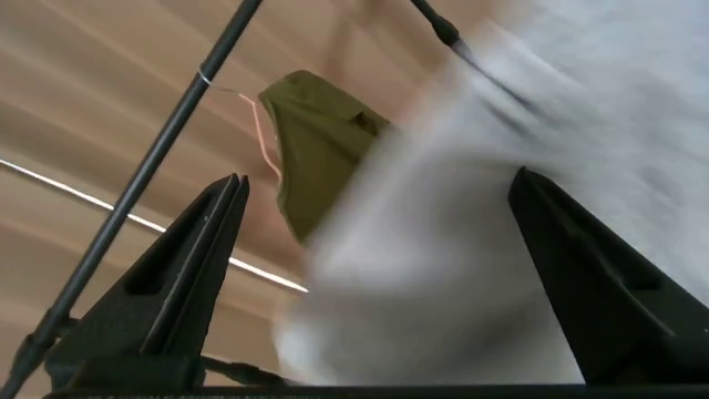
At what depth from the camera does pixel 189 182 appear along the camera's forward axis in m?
0.748

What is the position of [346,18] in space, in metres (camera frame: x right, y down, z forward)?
(-0.010, -0.403, 0.814)

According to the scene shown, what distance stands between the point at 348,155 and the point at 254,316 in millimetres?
549

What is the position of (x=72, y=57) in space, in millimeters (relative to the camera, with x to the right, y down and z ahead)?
(-465, -234, 600)

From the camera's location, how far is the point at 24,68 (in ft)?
1.882

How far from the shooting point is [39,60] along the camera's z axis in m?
0.578

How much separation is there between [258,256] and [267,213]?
0.102 meters

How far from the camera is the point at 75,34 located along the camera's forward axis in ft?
1.962

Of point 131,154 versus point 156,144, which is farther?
point 131,154

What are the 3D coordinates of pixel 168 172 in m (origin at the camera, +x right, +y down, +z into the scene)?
(-0.365, -0.050, 0.724)

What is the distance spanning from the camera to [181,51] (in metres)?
0.677

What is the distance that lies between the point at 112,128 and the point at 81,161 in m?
0.079

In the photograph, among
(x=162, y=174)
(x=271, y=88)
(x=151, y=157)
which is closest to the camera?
(x=151, y=157)

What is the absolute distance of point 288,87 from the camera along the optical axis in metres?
0.602

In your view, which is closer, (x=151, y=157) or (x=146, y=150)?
(x=151, y=157)

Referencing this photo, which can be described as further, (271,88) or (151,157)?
(271,88)

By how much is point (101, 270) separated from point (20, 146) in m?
0.272

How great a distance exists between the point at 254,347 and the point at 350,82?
0.697 meters

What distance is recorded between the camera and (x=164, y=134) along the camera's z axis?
457 mm

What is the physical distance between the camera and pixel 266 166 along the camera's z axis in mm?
814

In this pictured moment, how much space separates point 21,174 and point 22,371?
12.62 inches

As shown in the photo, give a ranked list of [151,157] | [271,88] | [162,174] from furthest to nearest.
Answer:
[162,174], [271,88], [151,157]

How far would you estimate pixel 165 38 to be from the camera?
659mm
